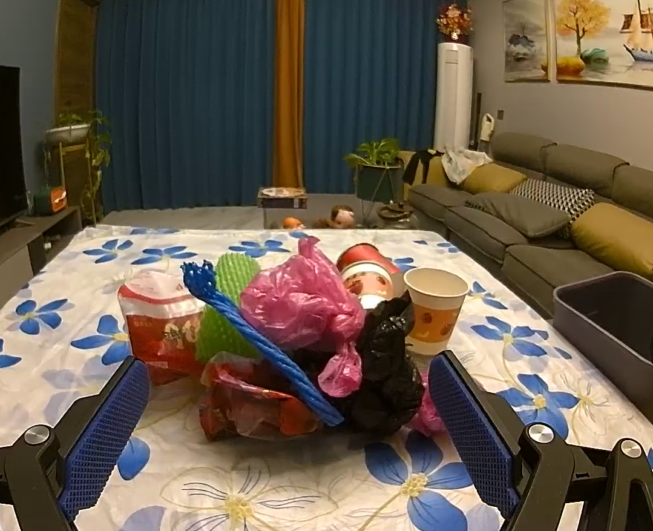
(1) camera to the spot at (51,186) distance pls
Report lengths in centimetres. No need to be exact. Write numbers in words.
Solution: One hundred eighty-two centimetres.
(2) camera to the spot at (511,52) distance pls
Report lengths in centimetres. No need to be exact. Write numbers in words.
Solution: Two hundred fifty-three centimetres.
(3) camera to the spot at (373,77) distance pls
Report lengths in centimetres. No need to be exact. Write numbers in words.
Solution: Three hundred fourteen centimetres.
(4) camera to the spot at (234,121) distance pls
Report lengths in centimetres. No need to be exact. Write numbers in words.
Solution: Three hundred five centimetres.
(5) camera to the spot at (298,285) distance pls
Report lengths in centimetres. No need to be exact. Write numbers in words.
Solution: Twenty-eight centimetres.
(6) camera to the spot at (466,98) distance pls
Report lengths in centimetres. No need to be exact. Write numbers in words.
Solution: Three hundred three centimetres.
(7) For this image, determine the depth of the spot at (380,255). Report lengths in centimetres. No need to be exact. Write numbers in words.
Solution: Fifty centimetres.
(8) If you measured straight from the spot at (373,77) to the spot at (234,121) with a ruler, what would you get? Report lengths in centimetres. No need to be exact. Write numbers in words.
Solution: One hundred thirty-seven centimetres.
